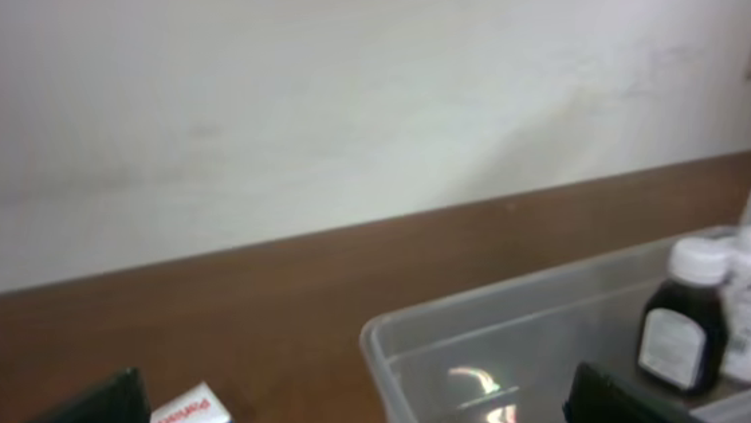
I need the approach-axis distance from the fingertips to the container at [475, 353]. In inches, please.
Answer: approx. 6.7 in
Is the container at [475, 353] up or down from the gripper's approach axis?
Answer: down
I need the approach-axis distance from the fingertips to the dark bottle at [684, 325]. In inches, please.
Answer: approx. 6.6 in
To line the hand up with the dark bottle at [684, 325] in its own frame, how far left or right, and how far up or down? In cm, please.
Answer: 22.2 cm to the right; 11.5 cm down
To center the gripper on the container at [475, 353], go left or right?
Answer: right
